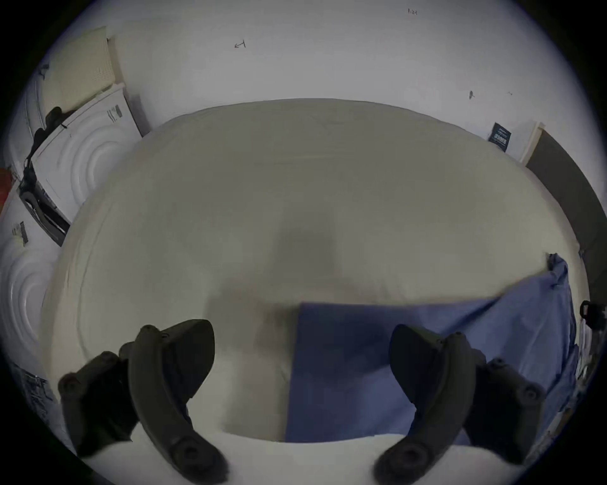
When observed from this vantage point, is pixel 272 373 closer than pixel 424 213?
Yes

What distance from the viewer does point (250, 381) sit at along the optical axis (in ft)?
0.32

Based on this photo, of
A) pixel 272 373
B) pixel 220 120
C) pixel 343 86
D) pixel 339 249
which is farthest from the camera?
pixel 343 86

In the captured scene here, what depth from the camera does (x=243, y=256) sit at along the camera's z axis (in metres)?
0.15

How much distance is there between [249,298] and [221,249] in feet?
0.19

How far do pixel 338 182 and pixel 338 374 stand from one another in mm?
196

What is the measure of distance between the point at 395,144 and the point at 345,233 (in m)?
0.25

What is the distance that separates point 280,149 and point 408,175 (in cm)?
20.0

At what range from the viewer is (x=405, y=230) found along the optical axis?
0.16 m

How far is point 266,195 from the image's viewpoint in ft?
0.65

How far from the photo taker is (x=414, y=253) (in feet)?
0.48

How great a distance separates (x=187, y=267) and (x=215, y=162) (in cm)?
19.3

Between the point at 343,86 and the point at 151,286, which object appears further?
the point at 343,86

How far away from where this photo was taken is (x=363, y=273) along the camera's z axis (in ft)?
0.46

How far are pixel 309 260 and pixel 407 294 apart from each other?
8.7 centimetres

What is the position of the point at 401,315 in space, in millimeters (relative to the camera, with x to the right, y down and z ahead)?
(75, 56, 118)

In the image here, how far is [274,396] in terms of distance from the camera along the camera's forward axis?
91 mm

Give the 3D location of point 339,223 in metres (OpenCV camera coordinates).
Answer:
(0.034, -0.019, 0.170)

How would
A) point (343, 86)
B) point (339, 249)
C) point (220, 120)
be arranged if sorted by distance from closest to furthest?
point (339, 249)
point (220, 120)
point (343, 86)

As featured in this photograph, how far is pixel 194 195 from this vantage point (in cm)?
20.9

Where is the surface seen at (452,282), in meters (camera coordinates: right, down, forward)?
(0.139, 0.037, 0.128)

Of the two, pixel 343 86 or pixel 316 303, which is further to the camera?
pixel 343 86

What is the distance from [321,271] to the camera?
143 millimetres
